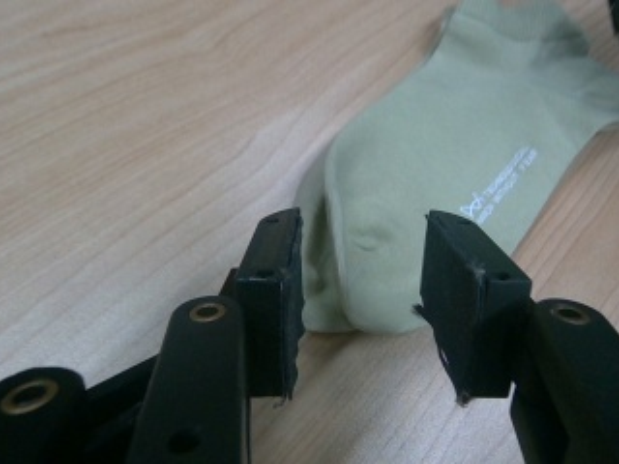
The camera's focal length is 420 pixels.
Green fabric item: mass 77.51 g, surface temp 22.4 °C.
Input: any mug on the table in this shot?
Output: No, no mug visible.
Input: What's the depth to the pale green sock seen at <455, 145> (cm)?
Output: The camera is separated from the pale green sock seen at <455, 145> by 16.8 centimetres.
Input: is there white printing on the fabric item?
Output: Yes, there's small white lettering printed on it.
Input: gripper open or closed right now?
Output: The gripper is open, with a clear gap between its two jaws.
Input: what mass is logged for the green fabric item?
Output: 77.51 g
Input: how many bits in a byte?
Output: 8 bits
